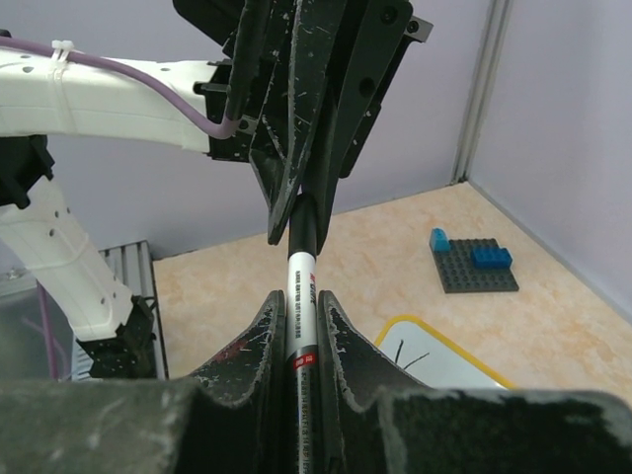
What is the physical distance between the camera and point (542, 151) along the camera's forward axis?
2.625ft

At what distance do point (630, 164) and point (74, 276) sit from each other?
77.9 cm

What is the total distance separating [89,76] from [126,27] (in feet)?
1.223

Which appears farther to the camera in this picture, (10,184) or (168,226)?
(168,226)

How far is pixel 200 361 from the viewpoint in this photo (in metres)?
0.639

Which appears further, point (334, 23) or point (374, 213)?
point (374, 213)

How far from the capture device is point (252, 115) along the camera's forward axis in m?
0.242

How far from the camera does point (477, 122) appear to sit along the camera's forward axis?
36.84 inches

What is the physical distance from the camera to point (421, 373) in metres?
0.395

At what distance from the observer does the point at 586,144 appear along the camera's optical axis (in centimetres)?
71.1

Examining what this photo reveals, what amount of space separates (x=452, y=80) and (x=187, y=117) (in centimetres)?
71.8

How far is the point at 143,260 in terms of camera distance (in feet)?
2.638

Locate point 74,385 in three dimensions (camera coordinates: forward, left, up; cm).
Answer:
(3.3, 1.9, -1.2)

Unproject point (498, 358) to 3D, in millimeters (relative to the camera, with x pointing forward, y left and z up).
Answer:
(634, -273, -183)

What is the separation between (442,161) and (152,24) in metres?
0.671

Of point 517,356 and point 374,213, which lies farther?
point 374,213

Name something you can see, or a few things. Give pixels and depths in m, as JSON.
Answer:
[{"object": "white barrel", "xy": [300, 285], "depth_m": 0.141}]

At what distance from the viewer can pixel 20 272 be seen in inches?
30.59
